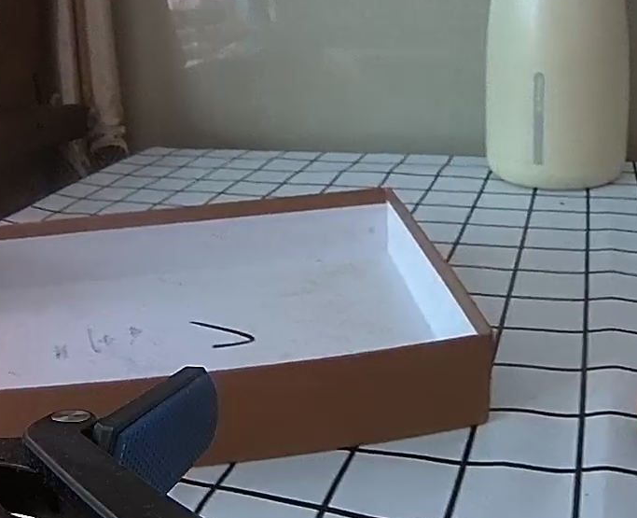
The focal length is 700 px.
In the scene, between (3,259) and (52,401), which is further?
(3,259)

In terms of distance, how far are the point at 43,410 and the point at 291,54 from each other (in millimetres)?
596

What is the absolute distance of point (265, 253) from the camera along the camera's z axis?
0.472 metres

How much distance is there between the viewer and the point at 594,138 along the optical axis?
565 mm

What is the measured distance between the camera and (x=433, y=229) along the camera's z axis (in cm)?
52.5

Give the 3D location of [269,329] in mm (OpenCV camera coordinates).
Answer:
(-29, 40, 398)

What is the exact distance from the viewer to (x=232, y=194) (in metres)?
0.646

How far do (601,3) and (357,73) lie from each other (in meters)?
0.301

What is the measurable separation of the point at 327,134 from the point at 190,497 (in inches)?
22.93

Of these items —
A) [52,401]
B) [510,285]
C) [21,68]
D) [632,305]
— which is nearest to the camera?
[52,401]

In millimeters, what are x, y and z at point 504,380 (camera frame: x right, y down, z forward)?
(89, 60, 329)

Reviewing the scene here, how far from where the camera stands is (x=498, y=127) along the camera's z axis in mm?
601

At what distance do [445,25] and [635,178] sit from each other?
26.0 cm

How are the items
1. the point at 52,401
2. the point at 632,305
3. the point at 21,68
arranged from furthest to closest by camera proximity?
1. the point at 21,68
2. the point at 632,305
3. the point at 52,401

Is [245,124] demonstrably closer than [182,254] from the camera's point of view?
No

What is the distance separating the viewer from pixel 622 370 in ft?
1.057

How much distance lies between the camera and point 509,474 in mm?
265

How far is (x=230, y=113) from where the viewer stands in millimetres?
835

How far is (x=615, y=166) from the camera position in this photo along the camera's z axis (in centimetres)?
58.5

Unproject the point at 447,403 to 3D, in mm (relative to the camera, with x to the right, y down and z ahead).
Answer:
(53, 62, 290)

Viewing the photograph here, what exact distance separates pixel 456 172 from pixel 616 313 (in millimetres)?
312

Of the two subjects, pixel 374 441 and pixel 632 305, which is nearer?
pixel 374 441

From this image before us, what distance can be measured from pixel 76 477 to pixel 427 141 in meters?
0.706
